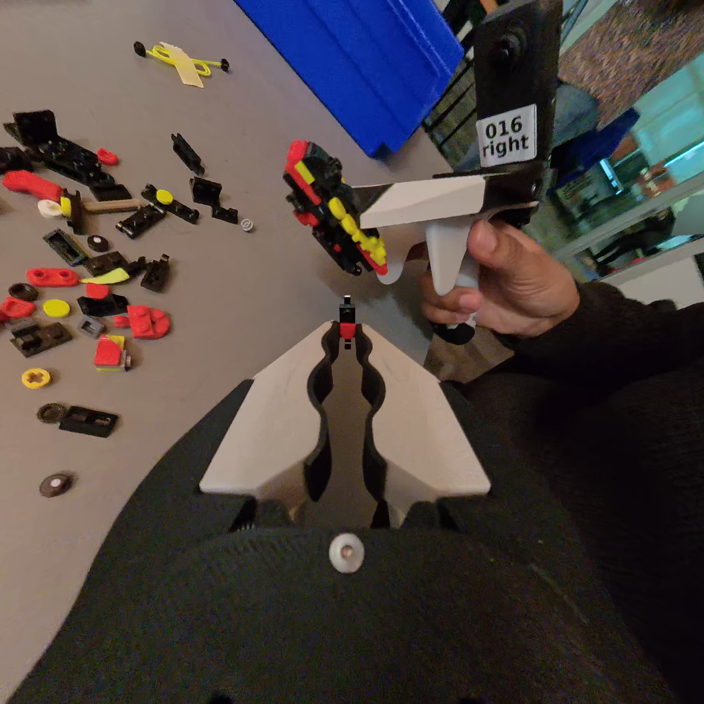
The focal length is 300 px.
1. Let me know the depth of the point at (x=196, y=149). Measure in m. Digits only.
0.202
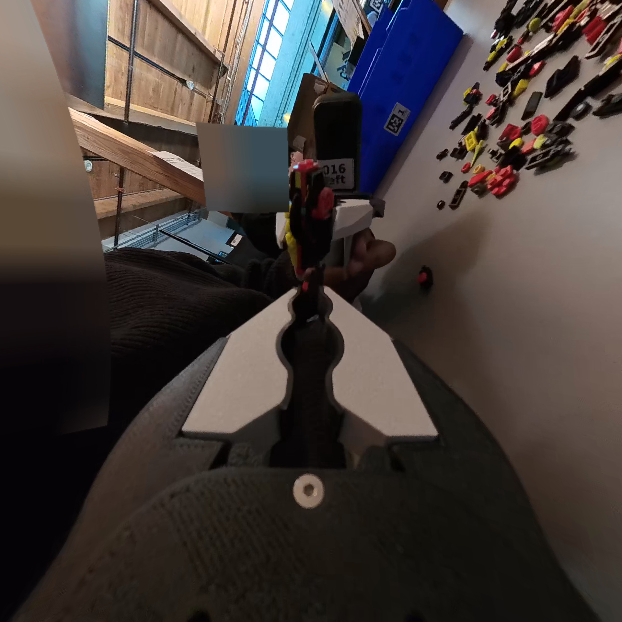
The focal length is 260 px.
2. Let me know the depth of the point at (x=200, y=70). Measure in m. Digits only.
4.603
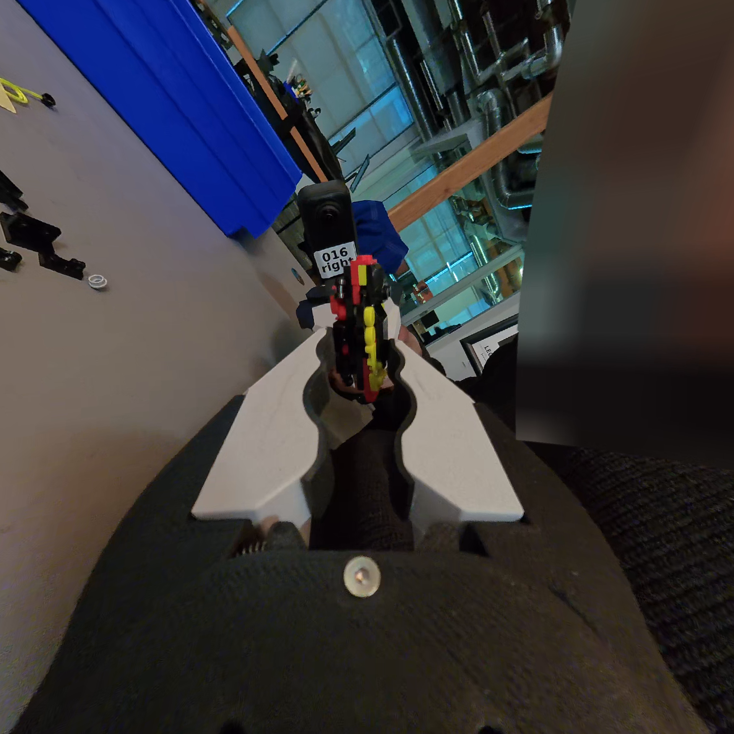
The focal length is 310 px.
3. Let me know the depth of the point at (x=437, y=544). Measure in m. Digits only.
0.058
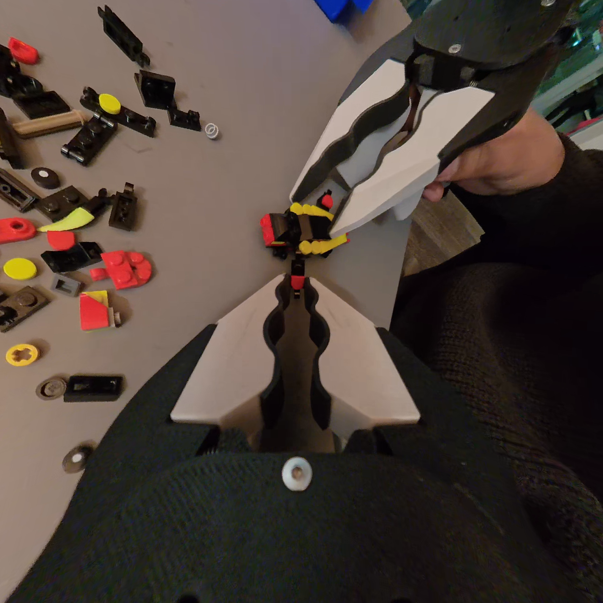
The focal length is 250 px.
4. Let me know the depth of the point at (x=336, y=340). Measure in m. Digits only.
0.089
